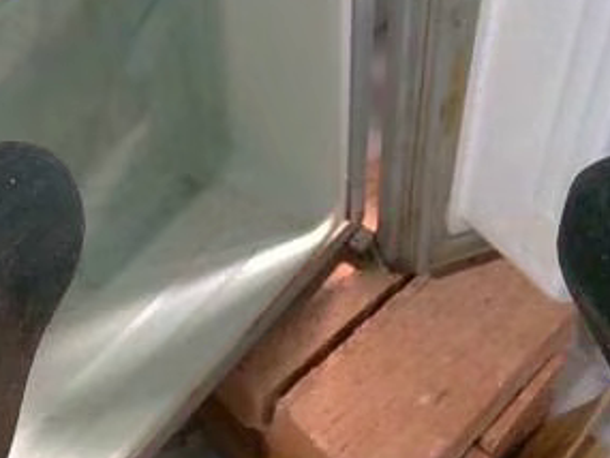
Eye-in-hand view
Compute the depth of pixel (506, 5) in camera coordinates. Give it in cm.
About 40.4 cm.
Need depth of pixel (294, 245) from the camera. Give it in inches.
The camera is 21.8 in from pixel (294, 245).
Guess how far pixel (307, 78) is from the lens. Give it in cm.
The depth is 50.4 cm.
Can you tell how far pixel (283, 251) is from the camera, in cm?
About 55.1 cm from the camera.
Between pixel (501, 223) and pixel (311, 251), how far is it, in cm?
Somewhere around 12.2 cm.
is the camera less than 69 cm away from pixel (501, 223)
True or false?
true
